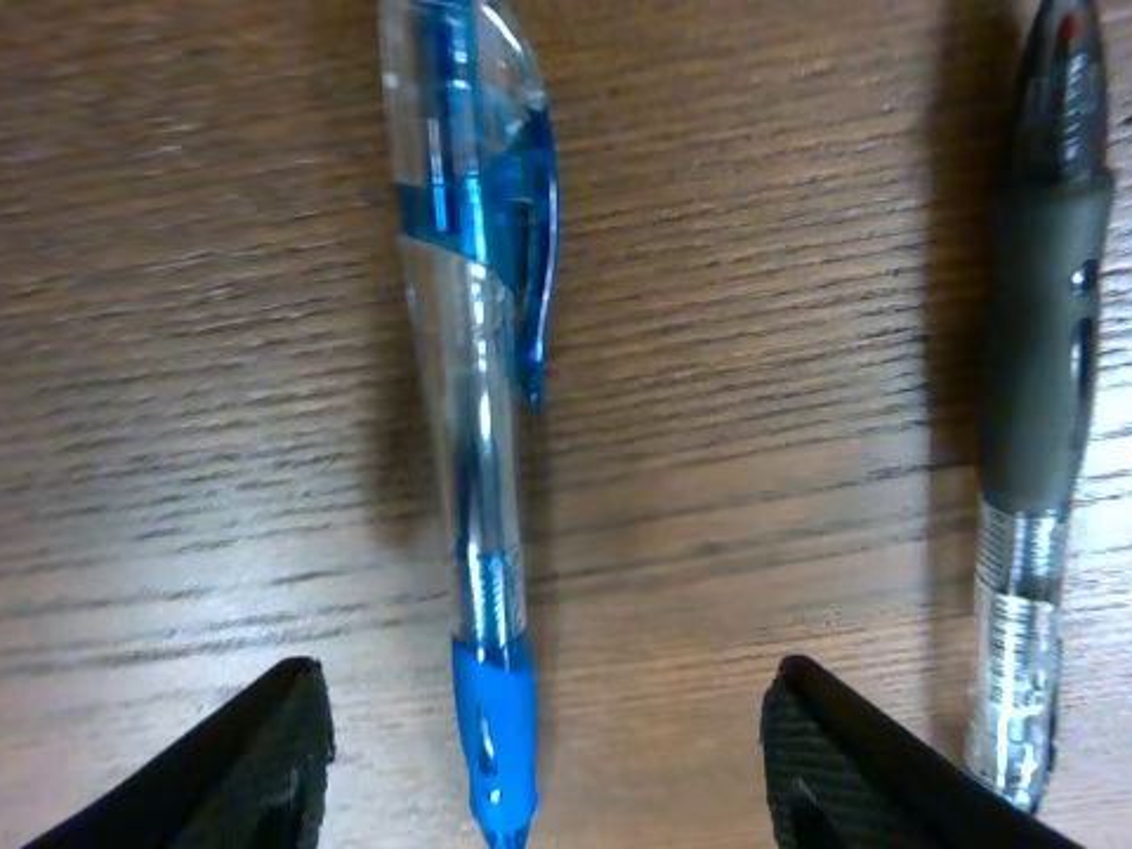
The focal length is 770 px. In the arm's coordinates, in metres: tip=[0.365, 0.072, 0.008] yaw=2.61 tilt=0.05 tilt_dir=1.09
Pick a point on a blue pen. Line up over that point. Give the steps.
Blue pen: at (468, 104)
Where the gripper would land: (556, 600)
Offset right in the image ≈ -0.008 m
Offset up in the image ≈ 0.067 m
Image right, in the arm's axes = (cos(yaw), sin(yaw)) = (cos(2.61), sin(2.61)) = (-0.862, 0.507)
Image up, in the arm's axes = (-sin(yaw), cos(yaw)) = (-0.507, -0.862)
Move = offset right × image right + offset up × image up = -0.008 × (-0.862, 0.507) + 0.067 × (-0.507, -0.862) = (-0.027, -0.062) m
New position = tip + move = (0.365, 0.072) + (-0.027, -0.062) = (0.338, 0.010) m
Distance to move = √((-0.027)² + (-0.062)²) = 0.068 m
Lined up to begin with (within 0.02 m)? 0.068 ≥ 0.02, so no
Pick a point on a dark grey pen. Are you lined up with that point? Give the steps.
Dark grey pen: at (1060, 180)
Where the gripper would land: (556, 600)
Offset right in the image ≈ 0.050 m
Offset up in the image ≈ 0.062 m
Image right, in the arm's axes = (cos(yaw), sin(yaw)) = (cos(2.61), sin(2.61)) = (-0.862, 0.507)
Image up, in the arm's axes = (-sin(yaw), cos(yaw)) = (-0.507, -0.862)
Move = offset right × image right + offset up × image up = 0.050 × (-0.862, 0.507) + 0.062 × (-0.507, -0.862) = (-0.075, -0.028) m
New position = tip + move = (0.365, 0.072) + (-0.075, -0.028) = (0.290, 0.044) m
Distance to move = √((-0.075)² + (-0.028)²) = 0.080 m
Lined up (within 0.02 m)? 0.080 ≥ 0.02, so no
